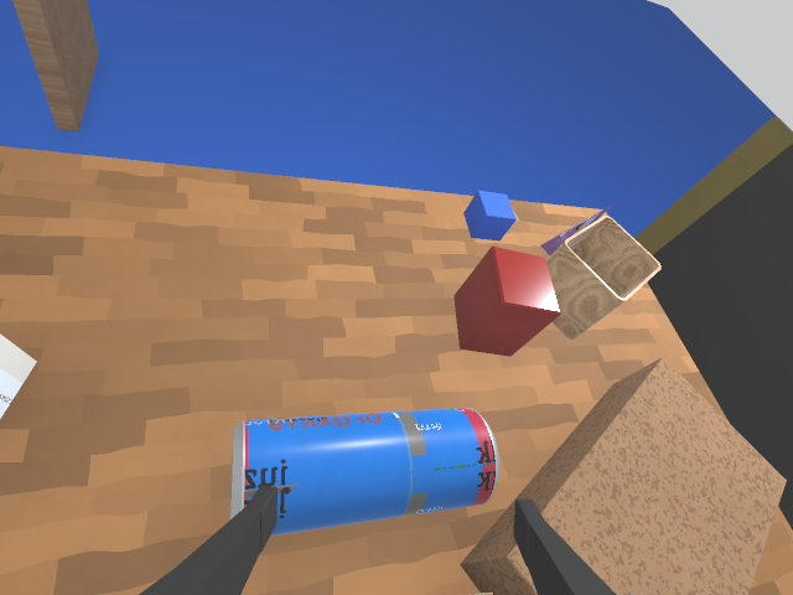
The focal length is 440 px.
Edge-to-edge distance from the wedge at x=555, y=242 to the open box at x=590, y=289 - 0.7 centimeters
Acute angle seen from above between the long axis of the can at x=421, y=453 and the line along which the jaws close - 12 degrees
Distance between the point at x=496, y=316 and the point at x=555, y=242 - 16.1 centimeters
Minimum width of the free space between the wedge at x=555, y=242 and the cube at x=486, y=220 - 4.6 centimeters
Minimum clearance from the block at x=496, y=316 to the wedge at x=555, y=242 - 9.5 centimeters
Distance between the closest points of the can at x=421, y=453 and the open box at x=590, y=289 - 14.4 centimeters
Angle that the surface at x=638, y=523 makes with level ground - 0 degrees
